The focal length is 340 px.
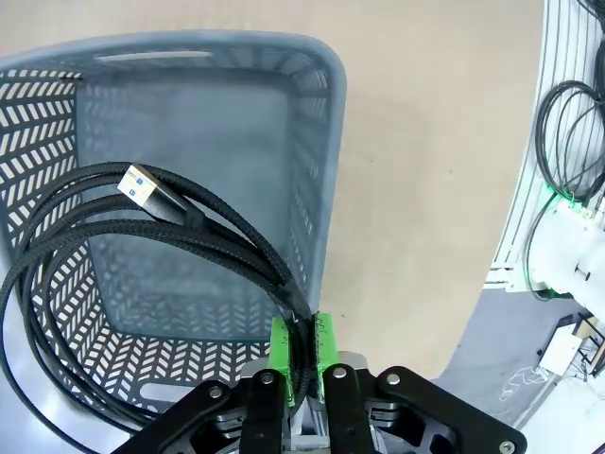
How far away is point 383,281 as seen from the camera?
369mm

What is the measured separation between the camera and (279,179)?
11.94 inches

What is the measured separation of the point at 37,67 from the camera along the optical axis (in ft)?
0.494

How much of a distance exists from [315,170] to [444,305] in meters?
0.293

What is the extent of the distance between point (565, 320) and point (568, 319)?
37mm

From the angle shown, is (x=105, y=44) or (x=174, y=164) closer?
(x=105, y=44)

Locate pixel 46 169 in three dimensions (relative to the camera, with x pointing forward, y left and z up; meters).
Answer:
(0.218, 0.205, 0.049)

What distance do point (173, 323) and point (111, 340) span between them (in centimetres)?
7.8

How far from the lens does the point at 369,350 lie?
415 mm

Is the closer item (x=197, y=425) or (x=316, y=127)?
(x=197, y=425)

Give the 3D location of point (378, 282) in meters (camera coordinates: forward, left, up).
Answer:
(0.369, -0.085, -0.056)

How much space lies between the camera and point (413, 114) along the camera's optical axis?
0.294m

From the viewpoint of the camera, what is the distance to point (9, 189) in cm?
17.2

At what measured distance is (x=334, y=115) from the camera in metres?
0.164

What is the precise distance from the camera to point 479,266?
381 millimetres

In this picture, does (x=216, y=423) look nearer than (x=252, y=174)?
Yes

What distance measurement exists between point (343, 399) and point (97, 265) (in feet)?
1.048

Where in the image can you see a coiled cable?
[115, 227]
